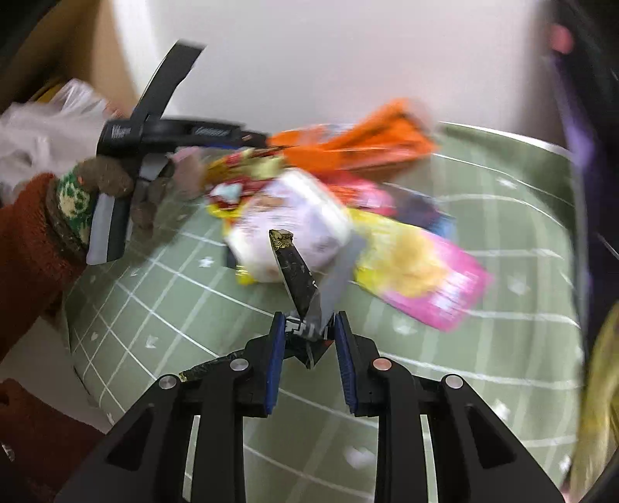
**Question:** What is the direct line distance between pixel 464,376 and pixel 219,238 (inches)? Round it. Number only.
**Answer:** 10

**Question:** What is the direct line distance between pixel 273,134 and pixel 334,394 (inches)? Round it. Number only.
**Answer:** 13

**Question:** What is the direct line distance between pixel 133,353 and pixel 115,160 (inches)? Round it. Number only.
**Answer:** 7

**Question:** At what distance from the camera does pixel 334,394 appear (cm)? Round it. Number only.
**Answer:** 14

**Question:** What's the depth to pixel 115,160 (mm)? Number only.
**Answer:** 139

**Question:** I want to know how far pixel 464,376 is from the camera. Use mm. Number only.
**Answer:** 129

